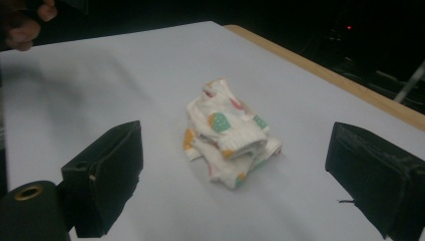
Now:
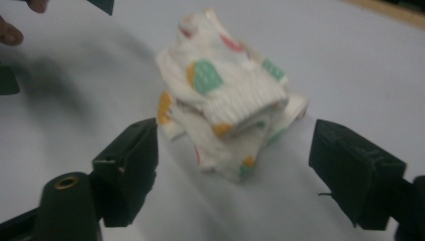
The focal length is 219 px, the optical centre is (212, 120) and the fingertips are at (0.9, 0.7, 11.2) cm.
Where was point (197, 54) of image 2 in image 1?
[215, 108]
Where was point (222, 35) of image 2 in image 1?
[230, 98]
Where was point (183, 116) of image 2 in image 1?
[202, 145]
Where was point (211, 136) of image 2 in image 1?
[220, 158]
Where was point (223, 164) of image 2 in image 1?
[225, 176]
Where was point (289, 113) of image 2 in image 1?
[269, 150]
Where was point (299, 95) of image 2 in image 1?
[276, 139]
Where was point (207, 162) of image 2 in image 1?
[216, 174]
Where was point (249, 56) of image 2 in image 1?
[246, 112]
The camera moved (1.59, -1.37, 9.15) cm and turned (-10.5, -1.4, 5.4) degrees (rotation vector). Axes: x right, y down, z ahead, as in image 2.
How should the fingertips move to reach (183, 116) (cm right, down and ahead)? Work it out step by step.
In image 1: (202, 145)
Lens distortion: small
Corrected for the turn = (202, 145) rotated by (10.5, 1.4, -5.4) degrees = (208, 105)
Parallax in x = 208 - 183 = 25 px
Pixels from centre = 208 - 212 = -4 px
Depth = (focal length * move right - pixels from centre * move ahead) / parallax = (219 * 1.59 - (-4) * 9.15) / 25 = (348.21 - (-36.6)) / 25 = 384.81 / 25 = 15.4 cm
Right of the camera = (x - centre x) * depth / focal length = (183 - 212) * 15.4 / 219 = -2.0 cm
Down from the camera = (y - centre y) * depth / focal length = (116 - 120) * 15.4 / 219 = -0.3 cm
From the fingertips = (right, down, depth) - fingertips = (-2.0, -0.3, 15.4) - (0.9, 0.7, 11.2) = (-2.9, -1.0, 4.2) cm
Is that point where the fingertips would close? no
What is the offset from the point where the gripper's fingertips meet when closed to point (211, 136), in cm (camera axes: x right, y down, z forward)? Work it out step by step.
In image 1: (220, 158)
Lens distortion: small
Corrected for the turn = (220, 158) rotated by (10.5, 1.4, -5.4) degrees = (227, 116)
Parallax in y = 116 - 136 = -20 px
Pixels from centre = 116 - 120 = -4 px
Depth = (focal length * move down - pixels from centre * move ahead) / parallax = (219 * (-1.37) - (-4) * 9.15) / (-20) = (-300.03 - (-36.6)) / (-20) = -263.43 / (-20) = 13.2 cm
Right of the camera = (x - centre x) * depth / focal length = (211 - 212) * 13.2 / 219 = -0.1 cm
Down from the camera = (y - centre y) * depth / focal length = (136 - 120) * 13.2 / 219 = 1.0 cm
From the fingertips = (right, down, depth) - fingertips = (-0.1, 1.0, 13.2) - (0.9, 0.7, 11.2) = (-1.0, 0.3, 2.0) cm
Is that point where the fingertips would close? no
